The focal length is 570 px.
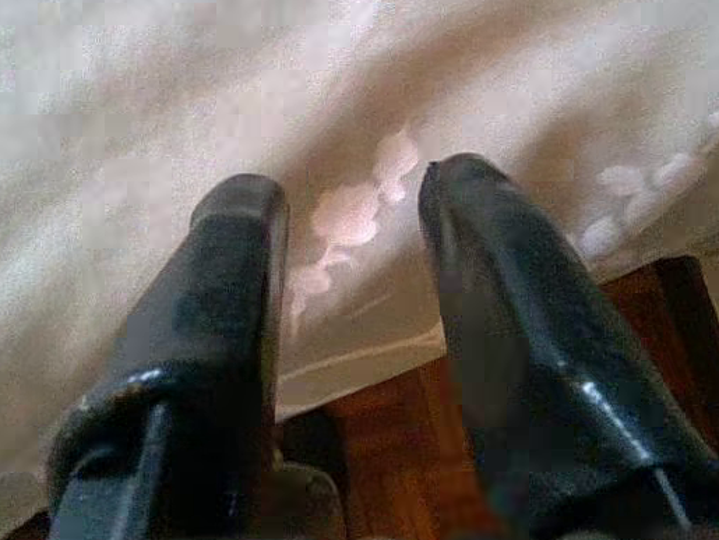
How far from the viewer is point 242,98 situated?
127 millimetres

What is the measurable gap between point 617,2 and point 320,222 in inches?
3.61

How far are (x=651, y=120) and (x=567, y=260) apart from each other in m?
0.10

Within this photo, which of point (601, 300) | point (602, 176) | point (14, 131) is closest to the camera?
point (601, 300)

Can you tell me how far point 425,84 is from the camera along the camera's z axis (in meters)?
0.13

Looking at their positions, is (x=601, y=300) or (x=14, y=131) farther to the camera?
(x=14, y=131)

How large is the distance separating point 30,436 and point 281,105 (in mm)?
116

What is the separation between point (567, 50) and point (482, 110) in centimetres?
2.6

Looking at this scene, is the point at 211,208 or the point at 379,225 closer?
the point at 211,208

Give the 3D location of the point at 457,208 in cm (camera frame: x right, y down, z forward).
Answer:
(1.5, -0.9, 8.6)

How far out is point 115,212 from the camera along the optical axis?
0.418 ft

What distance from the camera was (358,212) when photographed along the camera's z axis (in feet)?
0.46

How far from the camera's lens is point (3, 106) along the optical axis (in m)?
0.12

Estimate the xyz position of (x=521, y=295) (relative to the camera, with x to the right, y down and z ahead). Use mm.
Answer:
(18, 3, 63)

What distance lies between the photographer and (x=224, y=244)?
2.74 inches

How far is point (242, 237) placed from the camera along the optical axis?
7.1cm

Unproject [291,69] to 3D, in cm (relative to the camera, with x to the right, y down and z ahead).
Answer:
(-1.6, -4.6, 12.7)

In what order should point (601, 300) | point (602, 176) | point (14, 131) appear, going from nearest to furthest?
point (601, 300) → point (14, 131) → point (602, 176)

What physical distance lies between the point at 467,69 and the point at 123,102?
80 millimetres

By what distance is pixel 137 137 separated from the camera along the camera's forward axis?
4.91 inches

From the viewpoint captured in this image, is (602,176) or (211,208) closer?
(211,208)

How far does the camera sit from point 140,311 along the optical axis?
6.3 cm

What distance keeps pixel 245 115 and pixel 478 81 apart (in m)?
0.06
